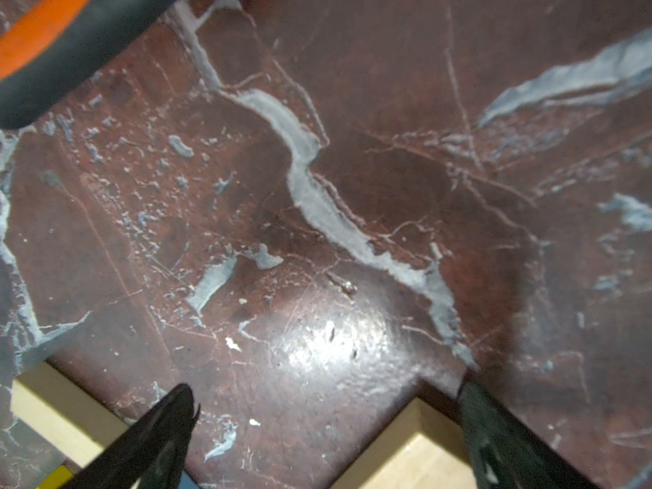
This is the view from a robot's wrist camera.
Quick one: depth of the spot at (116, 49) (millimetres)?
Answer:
84 millimetres.
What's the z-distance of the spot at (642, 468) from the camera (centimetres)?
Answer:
9.0 centimetres.
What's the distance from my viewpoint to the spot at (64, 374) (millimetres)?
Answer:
158 millimetres.
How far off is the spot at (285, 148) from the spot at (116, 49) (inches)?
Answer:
2.3 inches.
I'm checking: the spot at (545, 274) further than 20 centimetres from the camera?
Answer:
No.
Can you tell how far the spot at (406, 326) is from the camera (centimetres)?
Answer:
9.5 centimetres.
